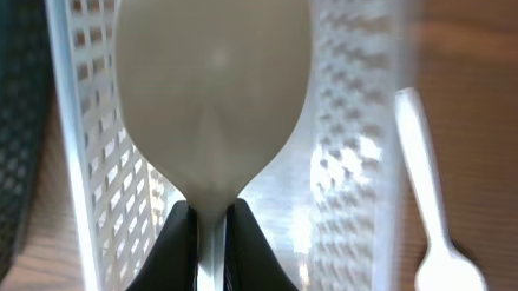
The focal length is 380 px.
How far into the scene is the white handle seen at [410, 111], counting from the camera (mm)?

227 mm

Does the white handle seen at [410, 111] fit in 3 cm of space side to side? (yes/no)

yes

